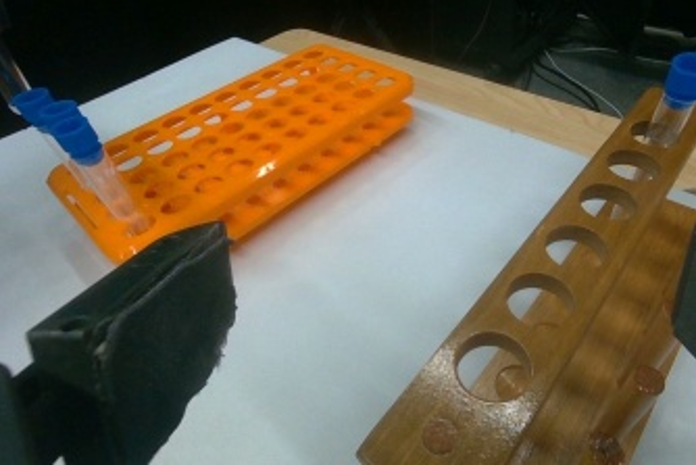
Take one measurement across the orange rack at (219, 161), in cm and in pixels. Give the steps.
Real size ≈ 23.9 cm
Opposite edges: (86, 230), (409, 78)
Size in the image = √((409 − 86)² + (230 − 78)²) = 357 px
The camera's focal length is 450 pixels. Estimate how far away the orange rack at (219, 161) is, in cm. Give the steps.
Depth = focal length × real size / size in the image = 450 × 23.9 / 357 = 30.1 cm
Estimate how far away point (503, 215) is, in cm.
30.6
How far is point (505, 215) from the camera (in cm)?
30.5
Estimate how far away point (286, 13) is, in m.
1.445
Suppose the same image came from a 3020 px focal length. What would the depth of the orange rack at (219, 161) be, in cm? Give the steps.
Depth = focal length × real size / size in the image = 3020 × 23.9 / 357 = 202.2 cm
